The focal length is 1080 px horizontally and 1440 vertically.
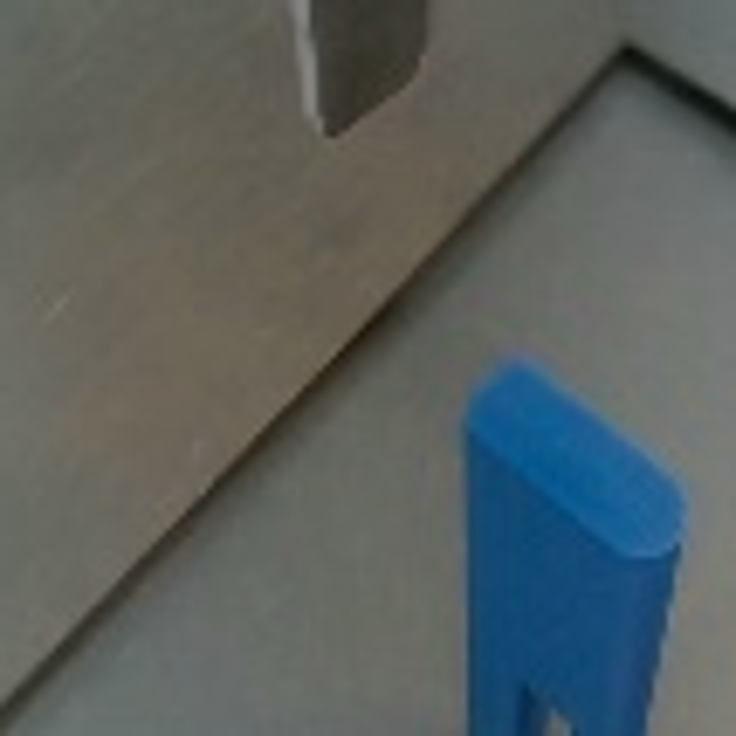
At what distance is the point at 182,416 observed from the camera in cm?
29.2

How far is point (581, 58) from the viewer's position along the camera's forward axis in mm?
371

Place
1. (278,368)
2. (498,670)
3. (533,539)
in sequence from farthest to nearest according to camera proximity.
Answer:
(278,368) → (498,670) → (533,539)

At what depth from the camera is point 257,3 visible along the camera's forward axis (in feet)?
1.019

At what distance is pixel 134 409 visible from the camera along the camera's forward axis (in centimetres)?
28.6

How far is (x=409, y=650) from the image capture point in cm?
27.2

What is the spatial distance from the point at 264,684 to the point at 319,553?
32 millimetres

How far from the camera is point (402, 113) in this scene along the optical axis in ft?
1.091

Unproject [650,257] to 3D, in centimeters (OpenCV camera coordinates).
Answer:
(9.0, -2.6, 33.9)

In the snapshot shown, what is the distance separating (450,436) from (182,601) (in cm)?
8.1

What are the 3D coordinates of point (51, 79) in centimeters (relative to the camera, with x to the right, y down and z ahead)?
(-7.7, -5.3, 28.2)

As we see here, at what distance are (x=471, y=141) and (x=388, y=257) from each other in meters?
0.043

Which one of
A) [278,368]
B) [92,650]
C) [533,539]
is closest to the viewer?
[533,539]

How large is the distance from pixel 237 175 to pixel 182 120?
0.059 ft

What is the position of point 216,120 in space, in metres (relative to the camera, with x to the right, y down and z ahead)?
(-0.040, -0.049, 0.302)

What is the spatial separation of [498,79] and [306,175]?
76 mm

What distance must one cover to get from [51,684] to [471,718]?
0.357ft

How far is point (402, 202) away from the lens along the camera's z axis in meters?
0.331

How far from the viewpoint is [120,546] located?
281mm

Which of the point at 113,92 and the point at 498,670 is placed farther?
the point at 113,92

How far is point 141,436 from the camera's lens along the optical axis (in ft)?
0.939

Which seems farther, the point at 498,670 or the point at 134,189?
the point at 134,189

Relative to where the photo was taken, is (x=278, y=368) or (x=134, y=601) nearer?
(x=134, y=601)
